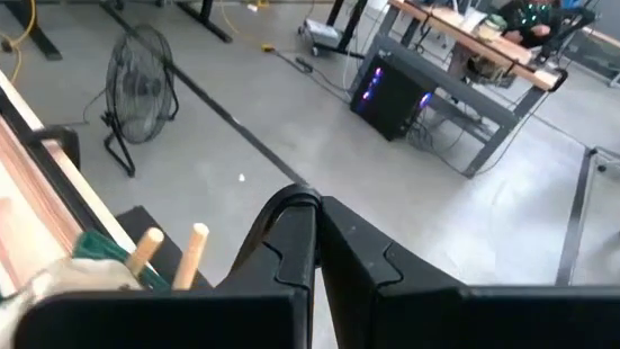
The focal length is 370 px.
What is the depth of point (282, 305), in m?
0.034
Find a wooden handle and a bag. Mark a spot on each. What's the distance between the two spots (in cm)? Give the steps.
Wooden handle: at (152, 238), depth ≈ 34.4 cm
Bag: at (90, 271), depth ≈ 33.9 cm
Gap across the image ≈ 6.4 cm
Depth gap = 34.4 - 33.9 = 0.5 cm
Total distance = √(gap across the image² + depth gap²) = √(6.4² + 0.5²) = 6.4 cm
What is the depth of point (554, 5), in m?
2.773
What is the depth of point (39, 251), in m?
0.472
